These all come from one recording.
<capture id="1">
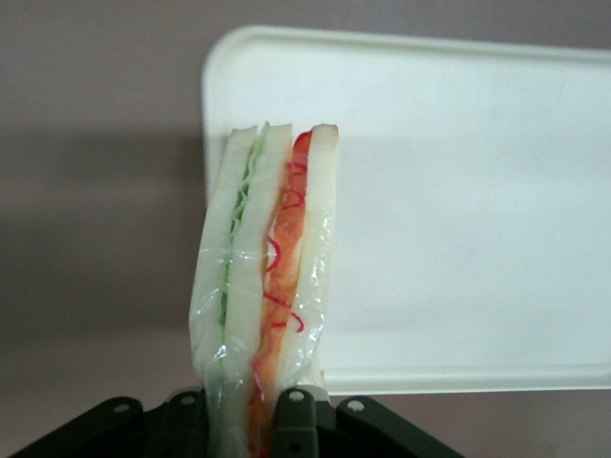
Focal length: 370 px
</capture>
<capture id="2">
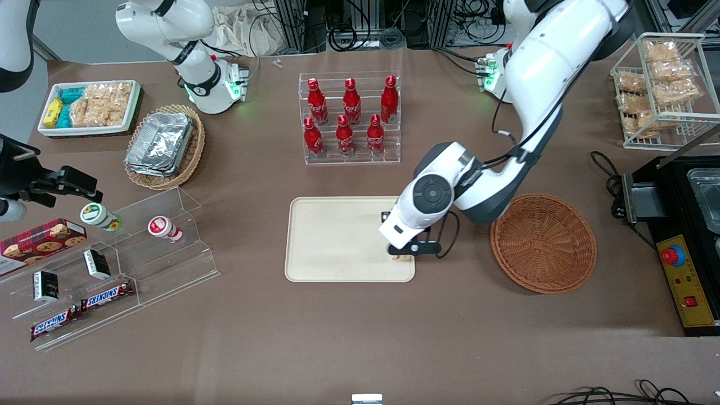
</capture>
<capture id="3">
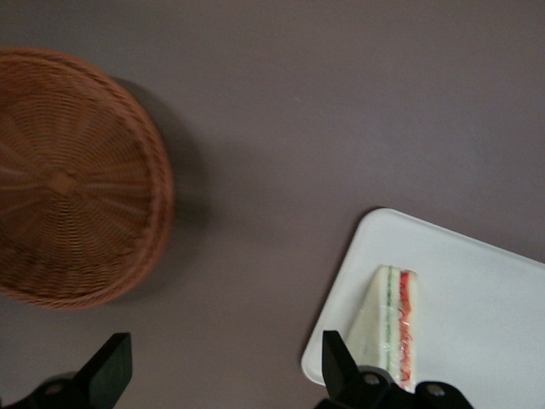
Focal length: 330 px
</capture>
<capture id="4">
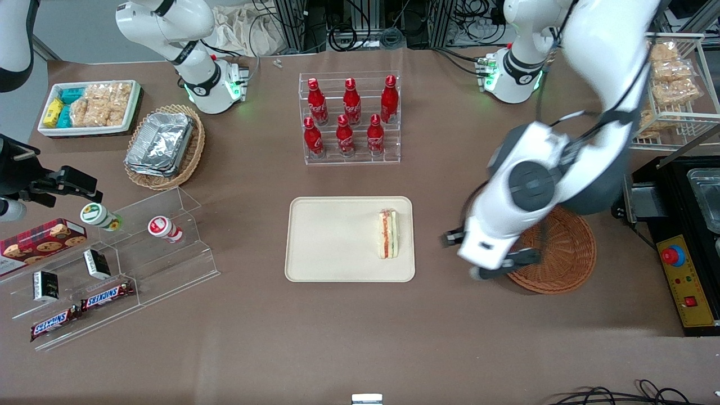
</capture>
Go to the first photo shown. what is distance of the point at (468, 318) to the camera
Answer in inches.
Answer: 11.9 inches
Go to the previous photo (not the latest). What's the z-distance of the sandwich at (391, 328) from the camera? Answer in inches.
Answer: 15.1 inches
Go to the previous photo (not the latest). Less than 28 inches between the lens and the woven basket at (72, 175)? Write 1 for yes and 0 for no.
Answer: 1
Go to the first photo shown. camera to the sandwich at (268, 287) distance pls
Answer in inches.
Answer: 5.0 inches
